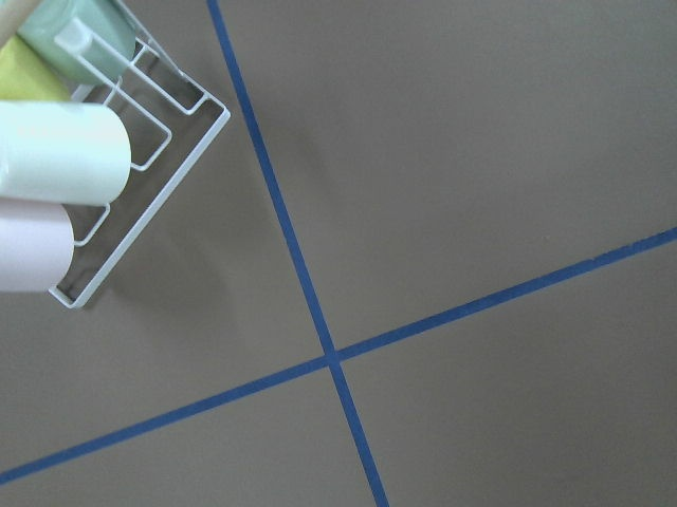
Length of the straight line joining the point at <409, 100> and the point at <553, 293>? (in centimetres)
Approx. 20.2 cm
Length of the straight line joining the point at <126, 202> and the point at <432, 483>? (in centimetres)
Approx. 35.3 cm
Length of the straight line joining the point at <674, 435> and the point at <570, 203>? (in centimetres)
Approx. 19.9 cm
